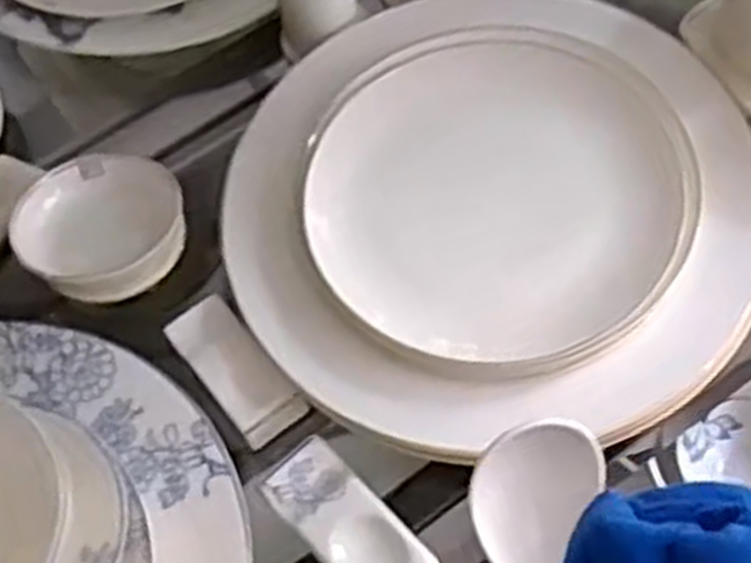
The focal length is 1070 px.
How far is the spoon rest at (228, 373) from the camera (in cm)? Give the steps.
Opposite edges: (189, 308), (284, 431)
Real size ≈ 7.3 cm
Size in pixels = sqrt((284 - 189)^2 + (431 - 308)^2) = 155 px
Depth = focal length * real size / size in pixels = 1070 * 7.3 / 155 = 50.4 cm
